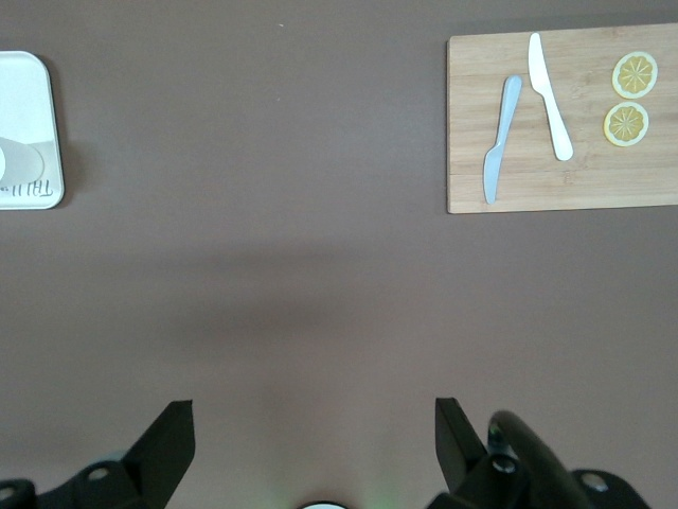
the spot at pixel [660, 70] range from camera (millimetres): 548
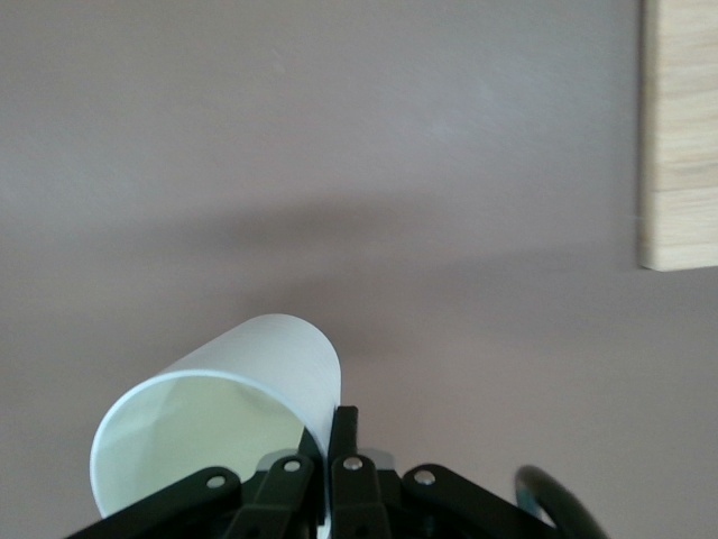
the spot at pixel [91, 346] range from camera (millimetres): 353
